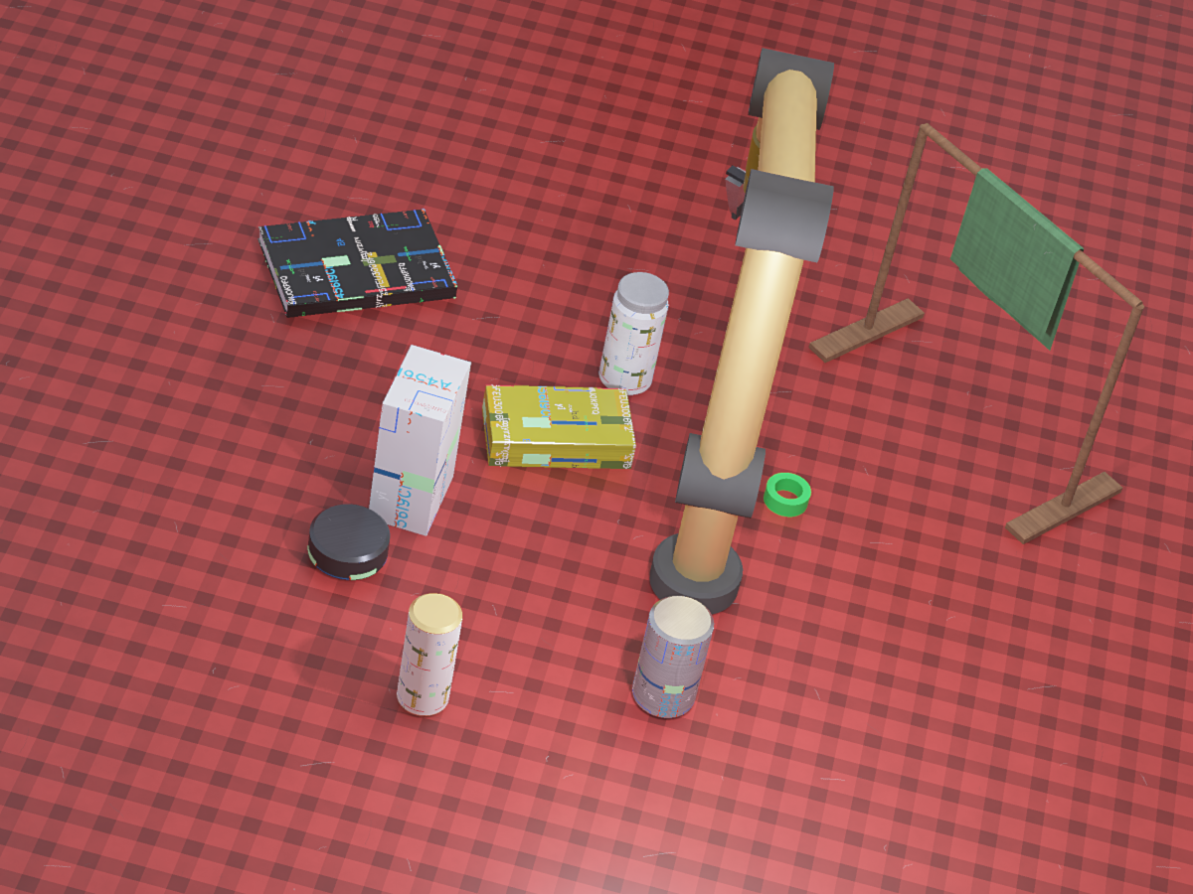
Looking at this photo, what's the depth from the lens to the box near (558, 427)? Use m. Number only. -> 3.19
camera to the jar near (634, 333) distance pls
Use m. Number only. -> 3.22
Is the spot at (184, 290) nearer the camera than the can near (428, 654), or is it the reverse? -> can near (428, 654)
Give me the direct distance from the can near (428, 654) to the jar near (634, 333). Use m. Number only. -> 0.54
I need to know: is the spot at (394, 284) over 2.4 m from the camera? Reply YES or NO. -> YES
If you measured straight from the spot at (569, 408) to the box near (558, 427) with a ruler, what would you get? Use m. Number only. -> 0.03
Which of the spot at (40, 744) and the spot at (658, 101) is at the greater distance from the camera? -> spot at (658, 101)
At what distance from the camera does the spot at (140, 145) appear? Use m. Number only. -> 3.49
